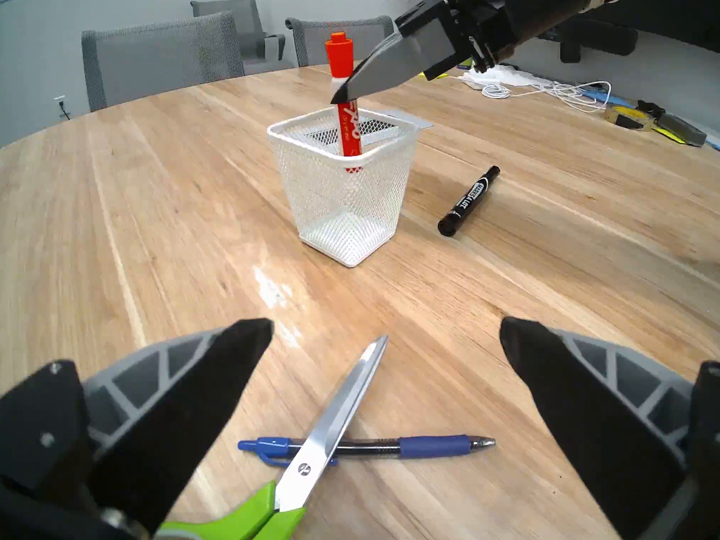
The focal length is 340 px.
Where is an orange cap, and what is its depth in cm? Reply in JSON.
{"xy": [339, 47], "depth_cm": 22.1}
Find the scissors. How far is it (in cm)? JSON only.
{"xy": [264, 523], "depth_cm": 14.0}
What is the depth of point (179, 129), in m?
0.57
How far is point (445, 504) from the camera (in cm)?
16.0
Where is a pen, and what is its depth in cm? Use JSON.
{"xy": [270, 450], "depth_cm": 17.0}
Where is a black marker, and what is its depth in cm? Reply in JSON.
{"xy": [453, 221], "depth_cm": 34.1}
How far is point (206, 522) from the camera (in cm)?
14.3
